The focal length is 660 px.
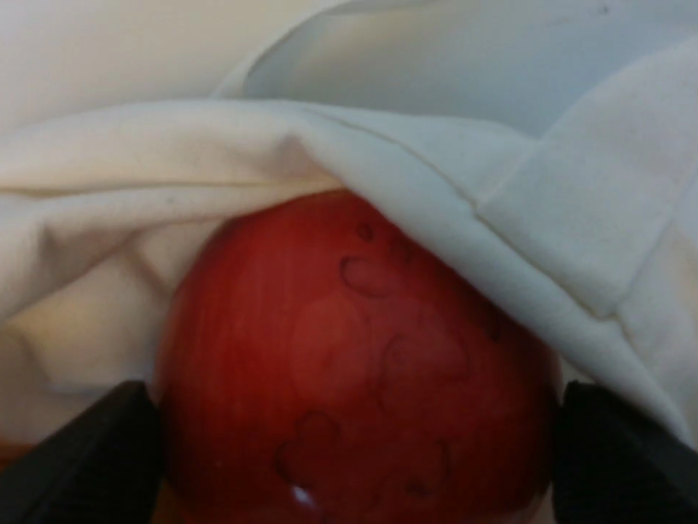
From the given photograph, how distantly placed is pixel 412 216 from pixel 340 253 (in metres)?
0.01

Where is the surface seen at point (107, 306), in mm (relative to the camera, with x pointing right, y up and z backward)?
(-47, -9, -129)

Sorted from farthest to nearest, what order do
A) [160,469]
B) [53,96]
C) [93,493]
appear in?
[53,96] → [160,469] → [93,493]

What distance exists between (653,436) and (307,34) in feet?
0.41

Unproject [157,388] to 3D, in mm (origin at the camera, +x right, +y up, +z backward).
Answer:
(-33, -22, -114)

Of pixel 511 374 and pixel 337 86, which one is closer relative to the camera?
pixel 511 374

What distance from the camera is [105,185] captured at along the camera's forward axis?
0.12m

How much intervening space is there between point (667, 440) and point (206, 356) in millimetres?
70

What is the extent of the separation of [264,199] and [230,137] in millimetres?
12

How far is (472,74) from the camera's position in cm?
16.8

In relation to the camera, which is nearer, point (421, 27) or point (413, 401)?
point (413, 401)

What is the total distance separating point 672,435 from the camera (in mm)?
96

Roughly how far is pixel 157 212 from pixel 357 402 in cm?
4.8

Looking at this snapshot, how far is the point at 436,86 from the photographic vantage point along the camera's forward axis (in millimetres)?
167

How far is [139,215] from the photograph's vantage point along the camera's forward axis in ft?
0.37

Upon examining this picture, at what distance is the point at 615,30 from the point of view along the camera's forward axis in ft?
0.57

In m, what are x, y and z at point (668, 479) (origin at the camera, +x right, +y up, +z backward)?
(0.041, -0.028, -0.084)

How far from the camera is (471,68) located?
0.17 meters

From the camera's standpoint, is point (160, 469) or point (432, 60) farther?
point (432, 60)

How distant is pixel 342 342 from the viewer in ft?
0.33

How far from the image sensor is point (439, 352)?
0.10 metres

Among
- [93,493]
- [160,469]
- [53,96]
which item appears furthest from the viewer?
[53,96]
